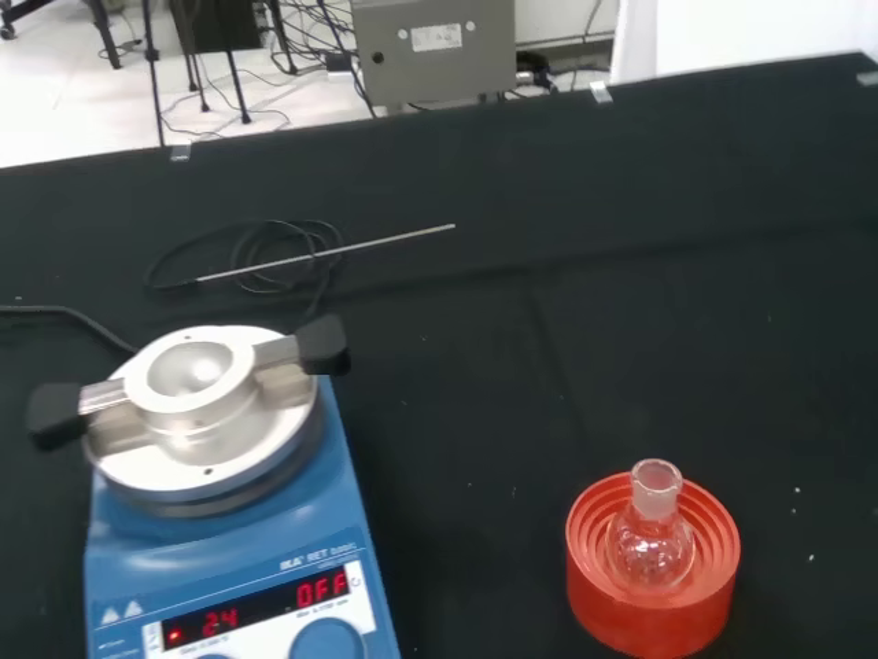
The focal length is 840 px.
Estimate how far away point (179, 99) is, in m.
2.856
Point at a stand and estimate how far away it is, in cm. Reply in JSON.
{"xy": [657, 604], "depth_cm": 44.0}
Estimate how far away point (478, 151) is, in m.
0.925
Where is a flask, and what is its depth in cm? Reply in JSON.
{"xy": [645, 540], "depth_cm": 46.1}
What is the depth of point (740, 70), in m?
1.023
